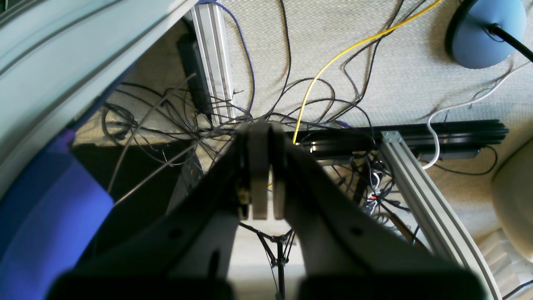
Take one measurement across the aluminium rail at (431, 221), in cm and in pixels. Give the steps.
Actual span ≈ 7.9 cm
Opposite edges: (421, 229), (451, 209)
Span in the image = √((451 - 421)² + (229 - 209)²) = 36 px
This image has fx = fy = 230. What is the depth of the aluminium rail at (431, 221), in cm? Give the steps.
Distance = focal length × actual span / span in the image = 230 × 7.9 / 36 = 50.5 cm
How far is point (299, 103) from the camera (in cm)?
66.3
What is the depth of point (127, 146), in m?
0.745
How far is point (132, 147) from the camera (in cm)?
75.6
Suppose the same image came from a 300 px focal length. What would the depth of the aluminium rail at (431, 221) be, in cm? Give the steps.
Distance = focal length × actual span / span in the image = 300 × 7.9 / 36 = 65.8 cm
